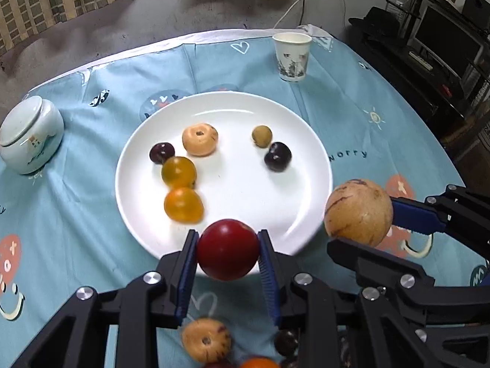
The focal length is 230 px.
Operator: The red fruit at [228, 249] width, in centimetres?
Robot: 3.0
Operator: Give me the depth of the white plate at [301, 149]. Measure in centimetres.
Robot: 28.8
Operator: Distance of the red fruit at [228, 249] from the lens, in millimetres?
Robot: 102
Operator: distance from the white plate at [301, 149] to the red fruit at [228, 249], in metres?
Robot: 0.221
